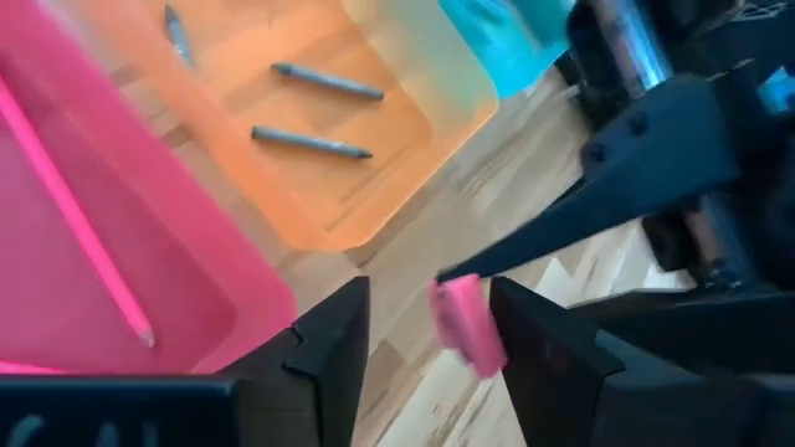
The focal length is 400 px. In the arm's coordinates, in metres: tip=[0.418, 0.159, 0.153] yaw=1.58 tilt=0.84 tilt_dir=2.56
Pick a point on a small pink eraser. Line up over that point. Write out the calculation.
Small pink eraser: at (467, 325)
Where the gripper would land: (437, 297)
Error right in the picture ≈ 0.001 m
Error up in the picture ≈ -0.009 m
Picture right, in the arm's axes = (cos(yaw), sin(yaw)) = (cos(1.58), sin(1.58)) = (-0.009, 1.000)
Picture up, in the arm's axes = (-sin(yaw), cos(yaw)) = (-1.000, -0.009)
Move = error right * picture right + error up * picture up = 0.001 * (-0.009, 1.000) + (-0.009) * (-1.000, -0.009) = (0.009, 0.001) m
New position = tip + move = (0.418, 0.159) + (0.009, 0.001) = (0.427, 0.160) m
Distance to move = sqrt(0.009^2 + 0.001^2) = 0.009 m
Lined up before the move (within 0.02 m)? 0.009 < 0.02, so yes
